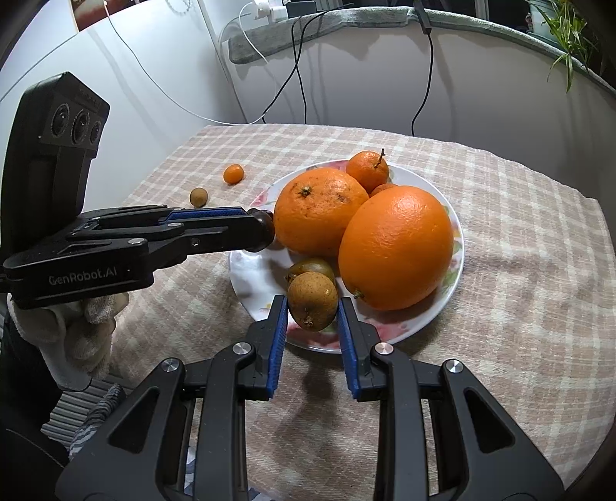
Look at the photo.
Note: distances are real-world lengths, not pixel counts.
Please give distance of the spot at (448, 122) from the spot at (118, 150). Tell me briefly.
About 65.6 centimeters apart.
Taking the spot at (445, 171) as the reference, how far behind it is the spot at (219, 93) in depth? Answer in a sentence.
The spot at (219, 93) is farther by 26.4 centimeters.
How far is the spot at (118, 150) from me, looking through this camera? Tell me briefly.
Somewhere near 33.4 centimeters.
Depth to the spot at (448, 122), please. Answer in a sentence.
I'd say 35.9 centimeters.
Which sits closer to the camera, the spot at (172, 350) or the spot at (362, 240), in this frame? Answer in a sentence.
The spot at (362, 240) is in front.
Next, the distance between the spot at (219, 93) and the spot at (445, 171). Tell me briefly.
Best guess: 56.6 centimeters.
Give me the depth of the spot at (394, 207). Tell me briefly.
Looks like 11.7 centimeters.
